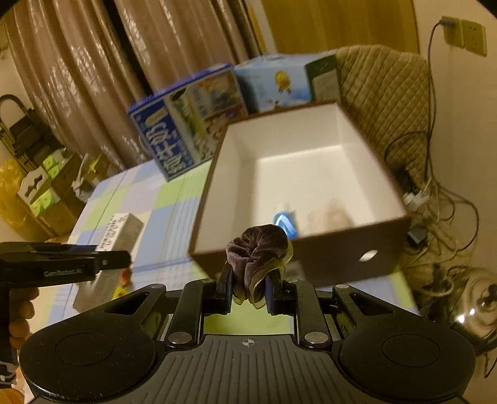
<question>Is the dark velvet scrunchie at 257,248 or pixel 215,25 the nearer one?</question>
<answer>dark velvet scrunchie at 257,248</answer>
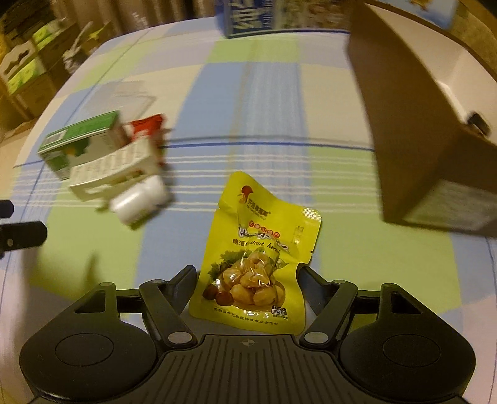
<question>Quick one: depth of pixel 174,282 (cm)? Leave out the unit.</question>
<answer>10.5</answer>
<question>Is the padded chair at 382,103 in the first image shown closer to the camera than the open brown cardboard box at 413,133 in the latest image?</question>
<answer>No.</answer>
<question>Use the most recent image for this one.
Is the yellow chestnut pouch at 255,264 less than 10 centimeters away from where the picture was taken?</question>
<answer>No.</answer>
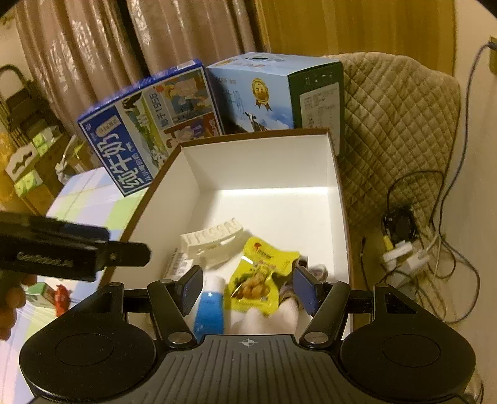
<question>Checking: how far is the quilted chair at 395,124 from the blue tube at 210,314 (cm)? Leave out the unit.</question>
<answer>56.0</answer>
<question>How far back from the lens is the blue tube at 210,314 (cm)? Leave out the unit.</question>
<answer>26.6</answer>
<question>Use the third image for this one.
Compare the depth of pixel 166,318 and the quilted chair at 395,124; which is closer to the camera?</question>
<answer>pixel 166,318</answer>
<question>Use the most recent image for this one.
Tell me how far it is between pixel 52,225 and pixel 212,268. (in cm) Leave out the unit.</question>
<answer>22.8</answer>
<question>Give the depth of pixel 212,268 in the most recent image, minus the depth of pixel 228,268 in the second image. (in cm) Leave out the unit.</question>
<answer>19.9</answer>
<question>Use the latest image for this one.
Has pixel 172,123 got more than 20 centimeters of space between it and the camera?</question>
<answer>Yes.</answer>
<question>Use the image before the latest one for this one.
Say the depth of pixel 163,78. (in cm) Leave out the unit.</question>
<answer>29.3</answer>
